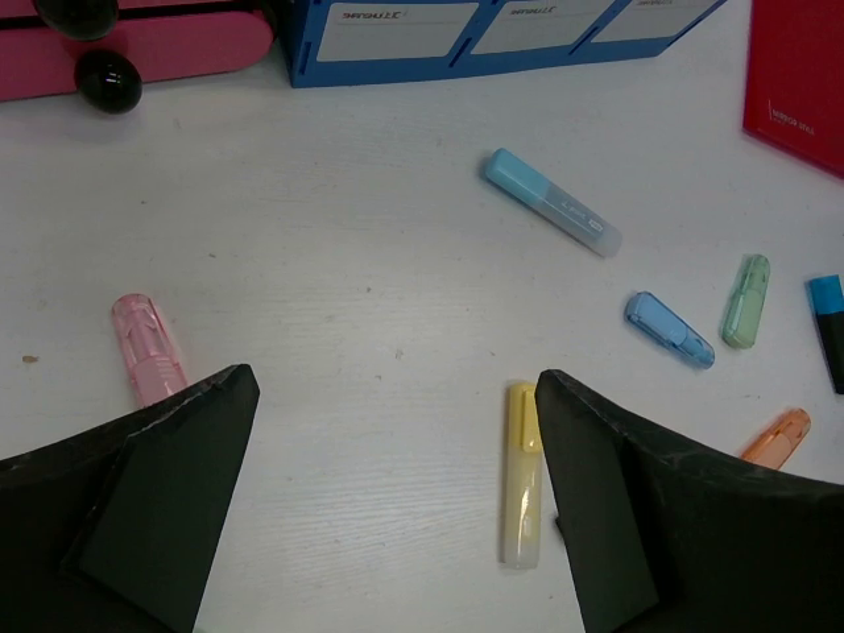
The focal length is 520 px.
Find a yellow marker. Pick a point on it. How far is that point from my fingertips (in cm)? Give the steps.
Where the fingertips would meet: pixel (393, 380), depth ≈ 14.9 cm
Yellow marker: pixel (522, 475), depth ≈ 33.3 cm
Forward = object depth - fingertip depth = 33.3 - 14.9 = 18.4 cm
Right of the fingertips ≈ 7.7 cm
Down from the fingertips ≈ 8.2 cm
Distance = √(forward² + right² + down²) = √(18.4² + 7.7² + 8.2²) = 21.6 cm
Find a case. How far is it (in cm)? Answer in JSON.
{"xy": [158, 53], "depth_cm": 28.0}
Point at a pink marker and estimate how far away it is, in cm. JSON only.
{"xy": [149, 348], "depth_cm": 27.4}
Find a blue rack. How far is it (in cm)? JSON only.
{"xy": [396, 40], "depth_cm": 30.5}
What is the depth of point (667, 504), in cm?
7.3
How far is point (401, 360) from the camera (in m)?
0.330
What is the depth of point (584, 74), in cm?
41.0
